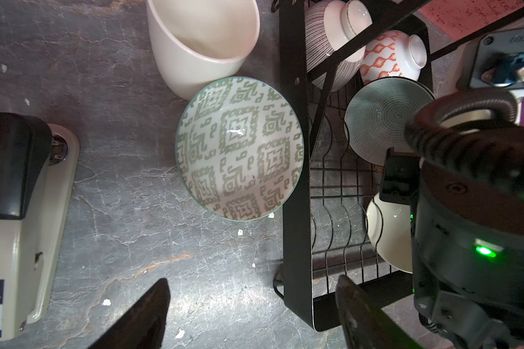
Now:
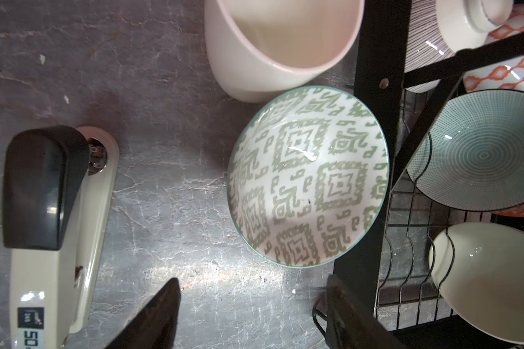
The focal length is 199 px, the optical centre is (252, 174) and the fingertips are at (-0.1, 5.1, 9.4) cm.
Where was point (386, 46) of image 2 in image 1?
[294, 55]
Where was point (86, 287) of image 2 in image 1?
[46, 275]
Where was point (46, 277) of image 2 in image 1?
[7, 248]
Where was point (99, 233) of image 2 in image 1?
[60, 221]
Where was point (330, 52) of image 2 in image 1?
[244, 46]
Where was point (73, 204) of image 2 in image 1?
[36, 179]
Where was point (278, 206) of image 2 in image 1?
[227, 182]
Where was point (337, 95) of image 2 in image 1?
[255, 84]
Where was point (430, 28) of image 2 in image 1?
[320, 34]
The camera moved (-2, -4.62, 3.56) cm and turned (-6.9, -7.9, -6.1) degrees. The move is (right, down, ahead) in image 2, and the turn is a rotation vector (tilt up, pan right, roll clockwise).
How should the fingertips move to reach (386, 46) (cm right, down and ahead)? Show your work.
Match in image 1: (294, 55)
Lens distortion: small
With the camera's turn undone = (294, 55) rotated by (6.9, 7.9, 6.1) degrees = (345, 21)
Disparity in x = 345 - 386 = -41 px
Pixels from centre = 345 - 252 = 93 px
Depth = (focal length × move right - pixels from centre × move ahead) / disparity = (199 × (-2) - 93 × 3.56) / (-41) = (-398 - 331.08) / (-41) = -729.08 / (-41) = 17.8 cm
Right of the camera ≈ 12.0 cm
Down from the camera ≈ -10.7 cm
From the fingertips = (right, down, depth) - fingertips = (12.0, -10.7, 17.8) - (-0.1, 5.1, 9.4) = (12.1, -15.8, 8.4) cm
If I closed now, would that point be between the fingertips? no
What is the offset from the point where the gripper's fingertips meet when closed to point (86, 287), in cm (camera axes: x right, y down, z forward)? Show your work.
Match in image 1: (46, 275)
Lens distortion: small
With the camera's turn undone = (46, 275) rotated by (6.9, 7.9, 6.1) degrees = (96, 220)
Disparity in y = 220 - 287 = -67 px
Pixels from centre = 220 - 174 = 46 px
Depth = (focal length × move down - pixels from centre × move ahead) / disparity = (199 × (-4.62) - 46 × 3.56) / (-67) = (-919.38 - 163.76) / (-67) = -1083.14 / (-67) = 16.2 cm
Right of the camera ≈ -13.6 cm
Down from the camera ≈ 8.7 cm
From the fingertips = (right, down, depth) - fingertips = (-13.6, 8.7, 16.2) - (-0.1, 5.1, 9.4) = (-13.5, 3.6, 6.8) cm
If I closed now, would that point be between the fingertips? no
